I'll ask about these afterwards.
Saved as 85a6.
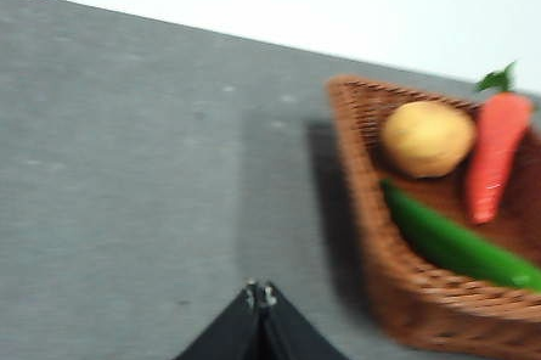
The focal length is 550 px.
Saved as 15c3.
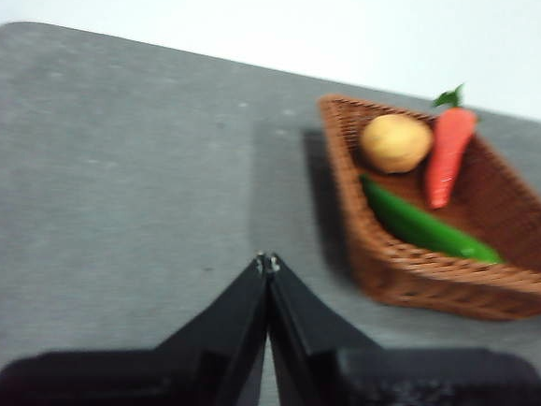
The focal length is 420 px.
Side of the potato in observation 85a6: right.
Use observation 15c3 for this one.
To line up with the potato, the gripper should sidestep right.
